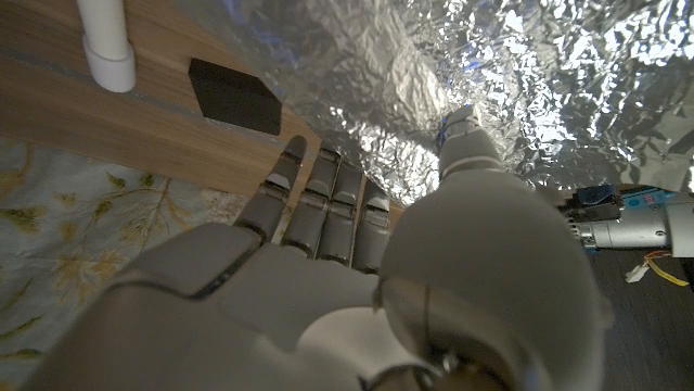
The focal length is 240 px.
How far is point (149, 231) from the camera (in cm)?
47.7
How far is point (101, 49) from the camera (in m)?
0.213
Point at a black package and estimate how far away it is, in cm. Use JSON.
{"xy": [233, 96], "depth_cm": 26.5}
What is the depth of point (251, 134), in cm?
36.0
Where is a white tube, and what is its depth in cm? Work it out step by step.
Position in the image: (106, 45)
Edge pixels: (85, 49), (127, 40)
Apparent span = sqrt((127 - 85)**2 + (49 - 40)**2) = 43 px
Physical span ~ 3.8 cm
Depth = focal length * physical span / apparent span = 240 * 3.8 / 43 = 21.2 cm
